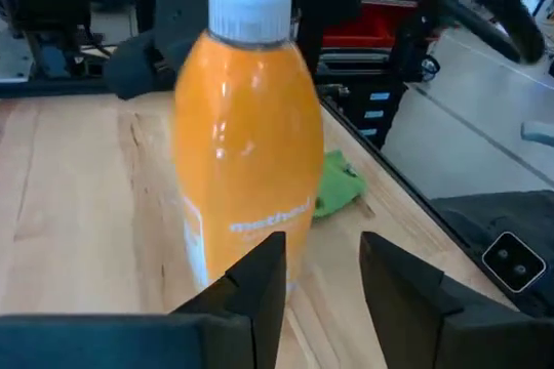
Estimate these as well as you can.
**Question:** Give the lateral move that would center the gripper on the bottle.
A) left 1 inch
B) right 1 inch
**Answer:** A

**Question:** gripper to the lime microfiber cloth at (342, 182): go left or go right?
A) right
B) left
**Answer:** A

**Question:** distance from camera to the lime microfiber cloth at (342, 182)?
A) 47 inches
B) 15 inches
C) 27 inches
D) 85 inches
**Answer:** B

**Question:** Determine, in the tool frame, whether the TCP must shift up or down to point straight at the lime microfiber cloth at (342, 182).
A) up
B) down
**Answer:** B

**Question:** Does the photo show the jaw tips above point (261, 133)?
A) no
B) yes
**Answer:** A

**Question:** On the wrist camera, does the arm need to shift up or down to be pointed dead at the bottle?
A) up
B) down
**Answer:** A

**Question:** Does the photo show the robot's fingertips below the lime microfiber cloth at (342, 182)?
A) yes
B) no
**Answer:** A

